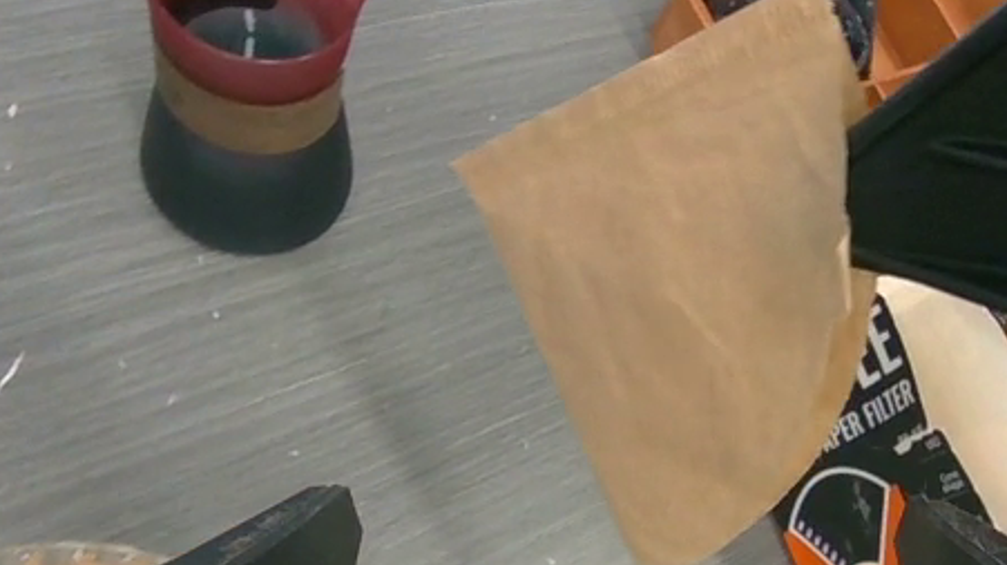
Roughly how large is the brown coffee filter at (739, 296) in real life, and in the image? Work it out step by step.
Physical size ≈ 8.6 cm
Opposite edges: (636, 68), (812, 457)
Size in pixels = √((812 − 636)² + (457 − 68)²) = 427 px
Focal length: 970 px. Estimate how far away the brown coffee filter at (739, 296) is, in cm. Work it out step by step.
Distance = focal length × physical size ÷ size in pixels = 970 × 8.6 ÷ 427 = 19.5 cm
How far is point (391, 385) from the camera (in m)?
0.439
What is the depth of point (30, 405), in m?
0.381
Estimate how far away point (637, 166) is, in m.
0.198
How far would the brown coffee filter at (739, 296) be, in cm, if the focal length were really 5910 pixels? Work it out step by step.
Distance = focal length × physical size ÷ size in pixels = 5910 × 8.6 ÷ 427 = 119.0 cm
